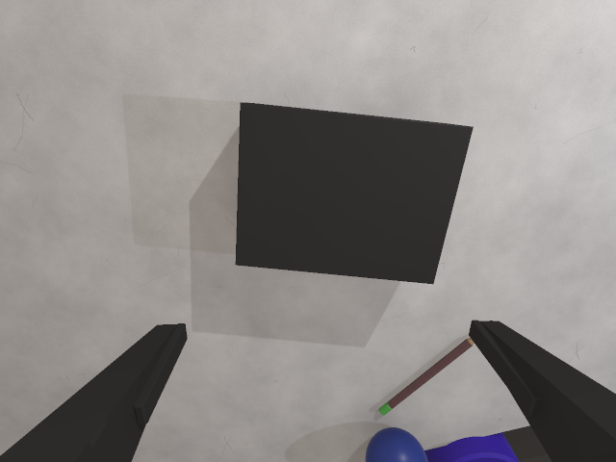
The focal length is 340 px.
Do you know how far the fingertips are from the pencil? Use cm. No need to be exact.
About 25 centimetres
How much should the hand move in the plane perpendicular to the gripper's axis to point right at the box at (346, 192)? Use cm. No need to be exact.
Right by 2 centimetres, up by 2 centimetres
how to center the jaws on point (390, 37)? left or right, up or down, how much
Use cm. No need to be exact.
Right by 5 centimetres, up by 11 centimetres
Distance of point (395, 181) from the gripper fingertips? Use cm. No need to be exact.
About 13 centimetres
